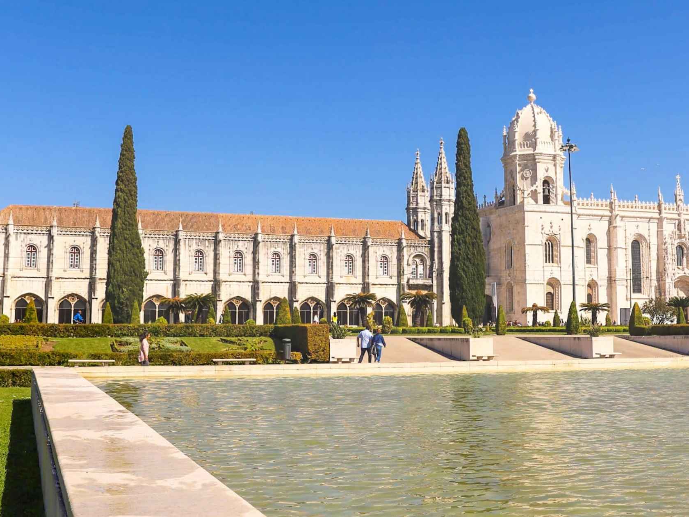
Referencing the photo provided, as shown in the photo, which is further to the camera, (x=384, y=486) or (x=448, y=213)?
(x=448, y=213)

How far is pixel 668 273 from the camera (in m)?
69.8

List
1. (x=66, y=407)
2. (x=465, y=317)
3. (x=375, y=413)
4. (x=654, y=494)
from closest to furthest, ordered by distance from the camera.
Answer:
(x=654, y=494)
(x=66, y=407)
(x=375, y=413)
(x=465, y=317)

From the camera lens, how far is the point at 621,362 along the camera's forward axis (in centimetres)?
2900

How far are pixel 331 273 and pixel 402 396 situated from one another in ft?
154

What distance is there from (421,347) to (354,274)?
92.2ft

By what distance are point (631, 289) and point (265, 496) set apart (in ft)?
220

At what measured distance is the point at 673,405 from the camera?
16.6 metres

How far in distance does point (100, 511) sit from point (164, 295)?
59.9 m

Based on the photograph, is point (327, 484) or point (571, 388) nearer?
point (327, 484)

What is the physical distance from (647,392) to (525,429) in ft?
25.6

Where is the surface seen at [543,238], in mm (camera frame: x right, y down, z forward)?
(17059, -1743, 67089)

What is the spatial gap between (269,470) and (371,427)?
158 inches

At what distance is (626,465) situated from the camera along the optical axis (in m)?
10.1

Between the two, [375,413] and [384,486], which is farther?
[375,413]

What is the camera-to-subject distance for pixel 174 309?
60409 mm

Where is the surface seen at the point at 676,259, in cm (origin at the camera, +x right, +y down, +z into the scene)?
(3014, 6, 7054)

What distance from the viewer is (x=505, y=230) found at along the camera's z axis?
69.3 metres

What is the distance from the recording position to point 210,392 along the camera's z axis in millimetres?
19610

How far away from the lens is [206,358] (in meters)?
27.8

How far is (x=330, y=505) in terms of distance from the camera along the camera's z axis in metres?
8.08

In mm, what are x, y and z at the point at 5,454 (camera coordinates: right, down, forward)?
(-4583, 2655, 10899)

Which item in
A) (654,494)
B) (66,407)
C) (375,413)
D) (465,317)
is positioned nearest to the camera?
(654,494)
